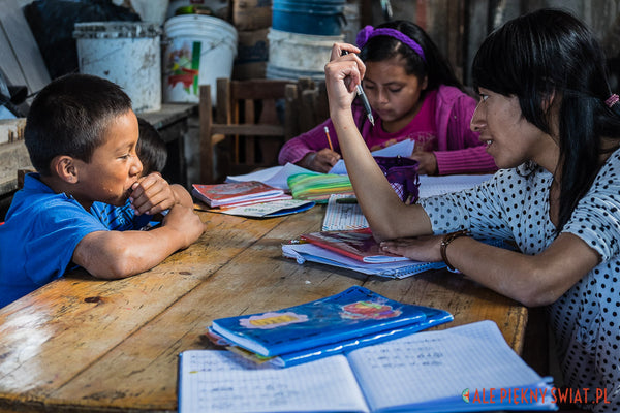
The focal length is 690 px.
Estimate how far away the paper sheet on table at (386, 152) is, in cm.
225.4
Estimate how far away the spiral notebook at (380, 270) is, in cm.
147.1
